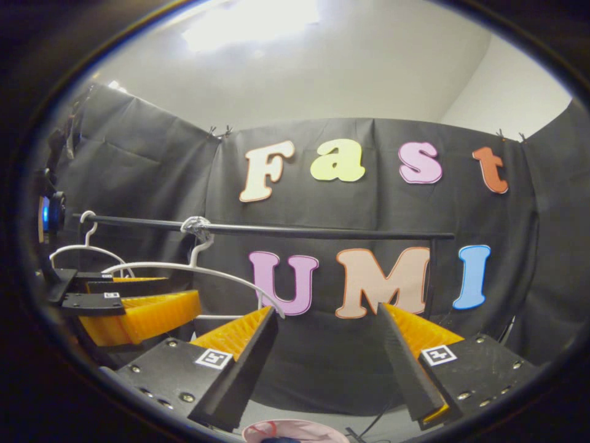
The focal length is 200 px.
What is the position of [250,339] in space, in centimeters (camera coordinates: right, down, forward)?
(-3.0, 7.9, 9.6)

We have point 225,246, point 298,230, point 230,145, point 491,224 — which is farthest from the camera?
point 230,145

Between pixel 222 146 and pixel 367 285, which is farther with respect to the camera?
pixel 222 146

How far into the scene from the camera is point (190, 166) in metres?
0.926

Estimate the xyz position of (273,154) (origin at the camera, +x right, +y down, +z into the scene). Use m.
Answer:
(-0.116, -0.383, 0.943)

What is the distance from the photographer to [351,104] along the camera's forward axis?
3.024ft

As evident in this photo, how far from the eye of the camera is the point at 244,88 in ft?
3.128

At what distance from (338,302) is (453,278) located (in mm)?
448

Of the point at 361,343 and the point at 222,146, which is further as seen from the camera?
the point at 222,146

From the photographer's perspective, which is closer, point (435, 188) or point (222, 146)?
point (435, 188)

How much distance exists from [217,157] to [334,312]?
1.148 meters

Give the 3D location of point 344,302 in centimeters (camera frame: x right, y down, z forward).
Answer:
(17.0, 33.1, 63.3)

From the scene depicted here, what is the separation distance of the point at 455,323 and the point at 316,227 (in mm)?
724

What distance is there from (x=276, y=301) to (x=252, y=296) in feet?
0.345

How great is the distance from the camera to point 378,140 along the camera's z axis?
0.778 meters

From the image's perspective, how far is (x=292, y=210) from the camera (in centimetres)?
79.5

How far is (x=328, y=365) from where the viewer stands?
1.895ft

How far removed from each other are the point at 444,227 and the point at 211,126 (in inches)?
58.41

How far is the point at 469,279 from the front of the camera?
0.470m

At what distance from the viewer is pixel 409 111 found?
0.899m

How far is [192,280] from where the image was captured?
844 millimetres

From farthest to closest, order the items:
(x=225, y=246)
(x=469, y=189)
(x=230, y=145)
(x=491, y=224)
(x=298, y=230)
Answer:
(x=230, y=145) → (x=225, y=246) → (x=469, y=189) → (x=491, y=224) → (x=298, y=230)

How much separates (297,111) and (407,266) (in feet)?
3.645
